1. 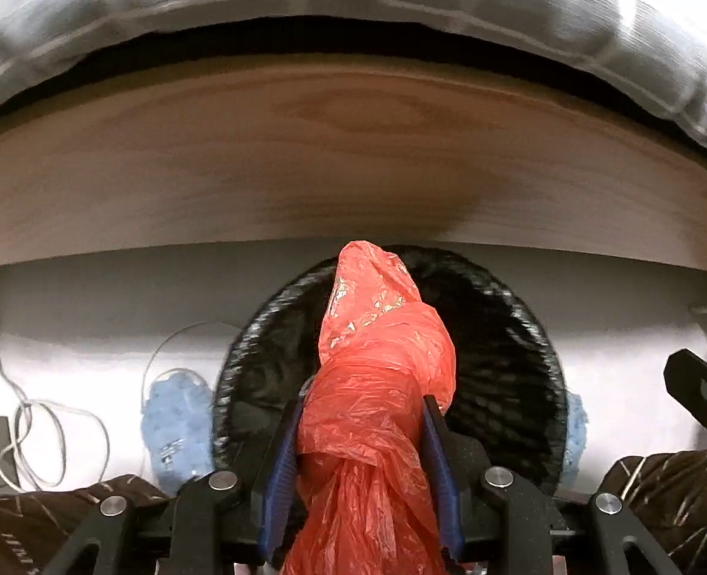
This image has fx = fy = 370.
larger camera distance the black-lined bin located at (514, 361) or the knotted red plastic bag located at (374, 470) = the black-lined bin
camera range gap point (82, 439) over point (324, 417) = 0.311 m
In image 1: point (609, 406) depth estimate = 0.494 m
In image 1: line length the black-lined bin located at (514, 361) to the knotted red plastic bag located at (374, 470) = 0.230 m
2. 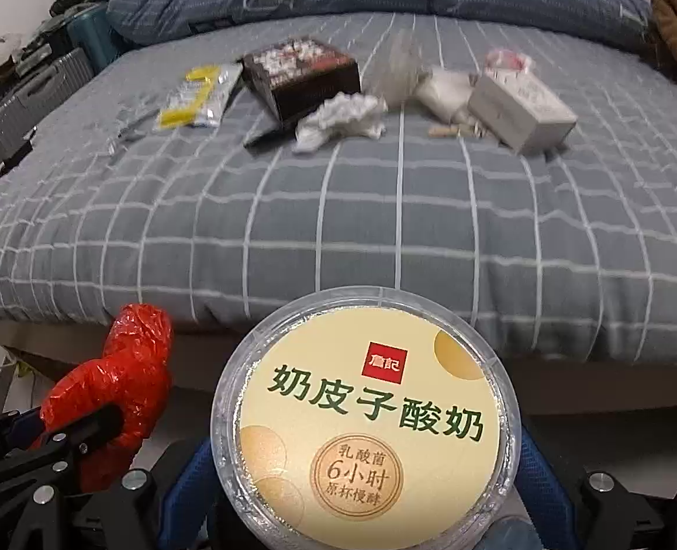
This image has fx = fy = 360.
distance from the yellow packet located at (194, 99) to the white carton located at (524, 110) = 0.348 m
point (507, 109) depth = 0.245 m
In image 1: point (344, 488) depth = 0.090 m
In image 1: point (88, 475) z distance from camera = 0.399 m
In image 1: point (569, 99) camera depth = 0.115 m
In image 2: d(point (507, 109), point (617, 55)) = 0.797 m
